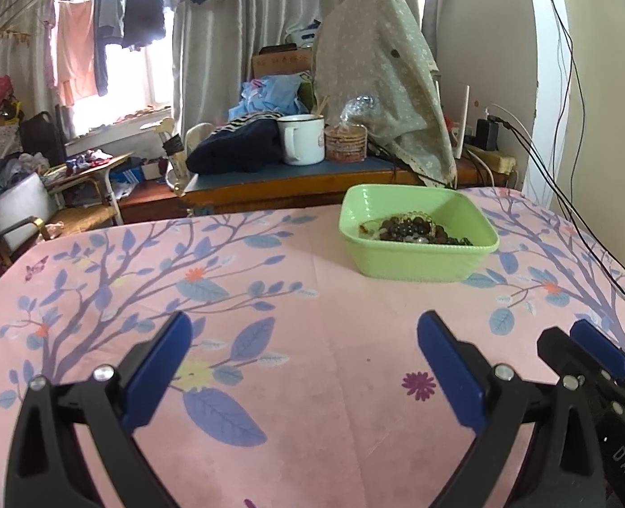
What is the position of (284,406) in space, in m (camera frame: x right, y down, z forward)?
(-0.018, 0.107, 0.172)

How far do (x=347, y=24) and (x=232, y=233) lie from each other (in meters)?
0.56

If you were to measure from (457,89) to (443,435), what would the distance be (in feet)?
2.58

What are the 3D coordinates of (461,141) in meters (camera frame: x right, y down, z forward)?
(0.318, -0.232, 0.487)

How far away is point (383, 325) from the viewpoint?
0.757 ft

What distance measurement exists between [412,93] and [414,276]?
13.29 inches

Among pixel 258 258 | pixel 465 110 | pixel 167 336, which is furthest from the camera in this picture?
pixel 465 110

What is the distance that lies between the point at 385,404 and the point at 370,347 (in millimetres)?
53

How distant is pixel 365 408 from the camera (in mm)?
168

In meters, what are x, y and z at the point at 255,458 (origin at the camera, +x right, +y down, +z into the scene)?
(-0.035, 0.132, 0.139)

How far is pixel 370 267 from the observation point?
0.900 feet

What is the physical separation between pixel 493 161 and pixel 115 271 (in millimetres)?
701

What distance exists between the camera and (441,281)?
0.27 meters

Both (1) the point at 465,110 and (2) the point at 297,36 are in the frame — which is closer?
(1) the point at 465,110

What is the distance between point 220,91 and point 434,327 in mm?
1598

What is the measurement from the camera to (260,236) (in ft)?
1.21

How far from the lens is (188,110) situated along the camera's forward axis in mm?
1302

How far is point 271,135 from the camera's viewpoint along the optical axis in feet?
1.45

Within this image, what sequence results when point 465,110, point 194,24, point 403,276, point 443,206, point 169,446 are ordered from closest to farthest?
point 169,446 < point 403,276 < point 443,206 < point 465,110 < point 194,24

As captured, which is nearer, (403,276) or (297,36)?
(403,276)

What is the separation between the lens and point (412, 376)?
185mm

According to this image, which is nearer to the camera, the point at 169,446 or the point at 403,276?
the point at 169,446

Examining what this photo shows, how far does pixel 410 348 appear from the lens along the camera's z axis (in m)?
0.21
